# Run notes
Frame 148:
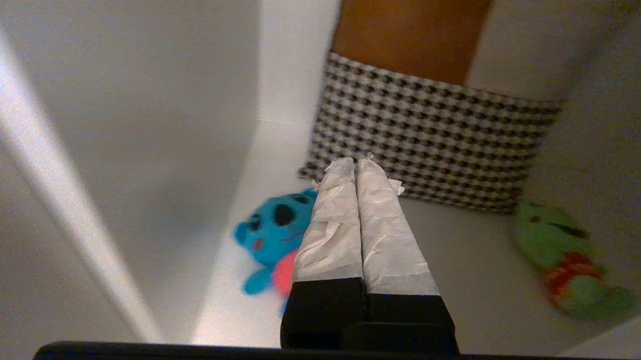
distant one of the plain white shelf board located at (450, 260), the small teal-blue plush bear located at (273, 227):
The plain white shelf board.
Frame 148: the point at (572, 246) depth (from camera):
476 mm.
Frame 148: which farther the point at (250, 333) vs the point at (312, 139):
The point at (312, 139).
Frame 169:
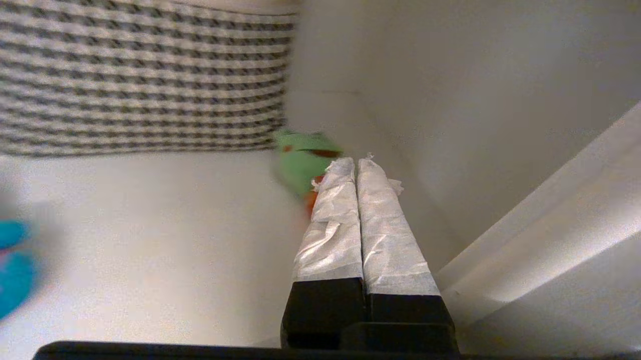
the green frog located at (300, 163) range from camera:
522 mm.
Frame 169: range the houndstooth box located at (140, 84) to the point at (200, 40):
101 mm.
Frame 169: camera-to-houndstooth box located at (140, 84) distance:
433 mm.
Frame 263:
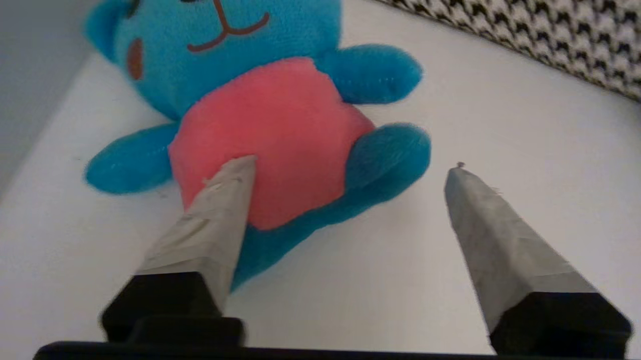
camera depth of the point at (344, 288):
174 mm.
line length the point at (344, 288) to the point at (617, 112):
350 mm.
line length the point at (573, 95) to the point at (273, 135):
327 mm.
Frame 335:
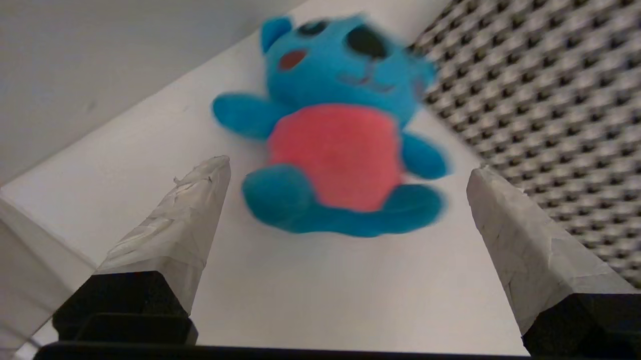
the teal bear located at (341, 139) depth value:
180 mm.
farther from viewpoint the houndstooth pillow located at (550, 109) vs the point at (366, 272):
The houndstooth pillow located at (550, 109).
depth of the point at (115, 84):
152 mm.
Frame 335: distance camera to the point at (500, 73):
314 mm.
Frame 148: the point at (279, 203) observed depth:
458 mm.
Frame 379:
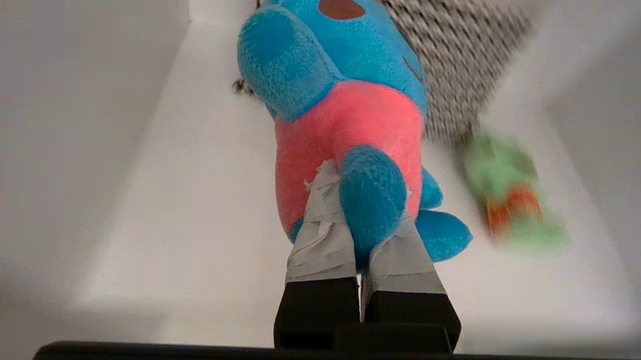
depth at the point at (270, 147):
475 mm.
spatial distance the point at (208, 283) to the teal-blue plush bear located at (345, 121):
292 mm.
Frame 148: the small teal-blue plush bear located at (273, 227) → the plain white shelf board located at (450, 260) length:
290 mm.
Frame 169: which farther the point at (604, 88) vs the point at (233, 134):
The point at (233, 134).
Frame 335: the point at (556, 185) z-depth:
331 mm.
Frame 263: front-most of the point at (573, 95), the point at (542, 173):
The point at (542, 173).
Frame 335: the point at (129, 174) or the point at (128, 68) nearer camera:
The point at (128, 68).
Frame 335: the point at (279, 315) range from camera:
193 mm.
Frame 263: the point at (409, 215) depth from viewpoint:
205 mm.
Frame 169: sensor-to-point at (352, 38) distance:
663 mm.
